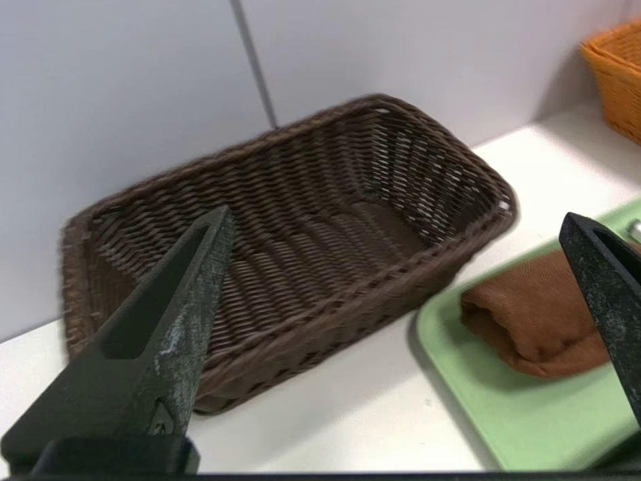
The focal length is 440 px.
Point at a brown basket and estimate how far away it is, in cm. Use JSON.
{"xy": [369, 204], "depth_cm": 43.9}
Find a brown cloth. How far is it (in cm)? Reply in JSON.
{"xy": [524, 307], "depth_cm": 28.1}
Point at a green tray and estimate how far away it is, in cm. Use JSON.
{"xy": [551, 423], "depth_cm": 28.6}
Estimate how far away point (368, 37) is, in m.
0.368
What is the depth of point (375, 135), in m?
0.411
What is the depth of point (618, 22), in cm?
47.8
